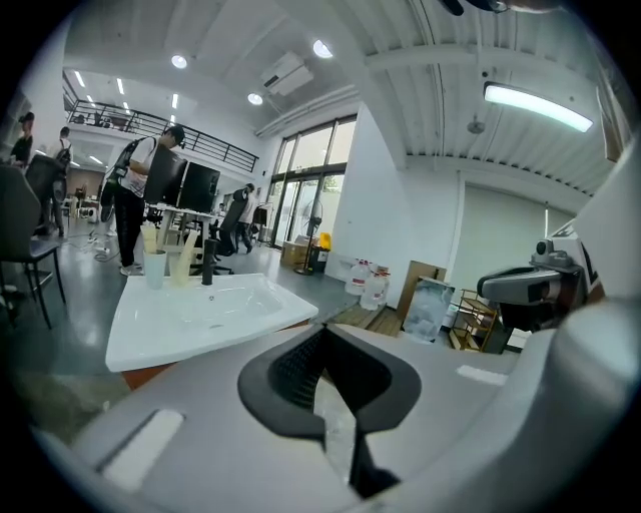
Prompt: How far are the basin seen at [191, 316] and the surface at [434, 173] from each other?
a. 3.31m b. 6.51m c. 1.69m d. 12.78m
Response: a.

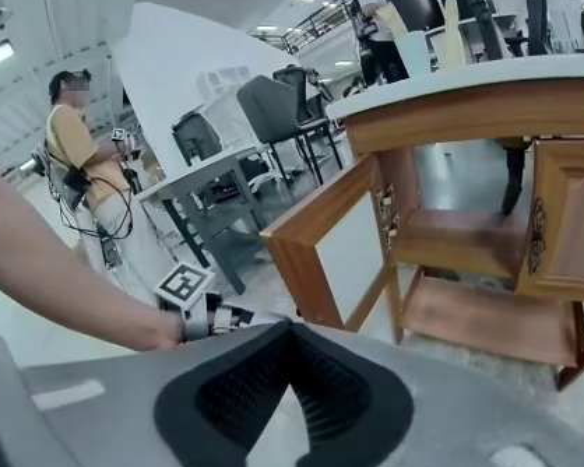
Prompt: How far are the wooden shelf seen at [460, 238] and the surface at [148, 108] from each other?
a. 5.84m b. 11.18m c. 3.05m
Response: c.

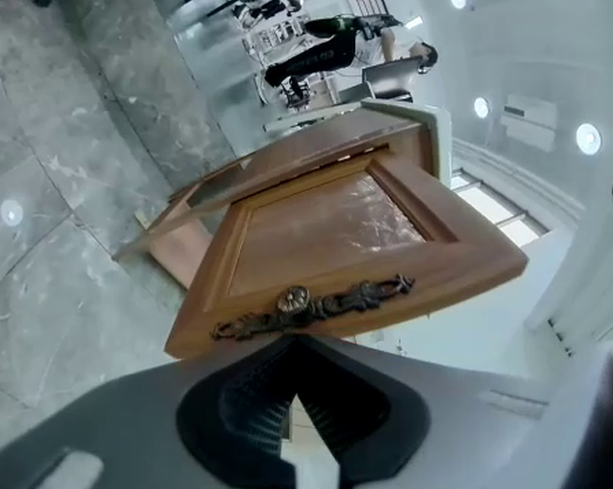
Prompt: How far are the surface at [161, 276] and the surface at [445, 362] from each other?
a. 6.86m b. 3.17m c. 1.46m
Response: b.

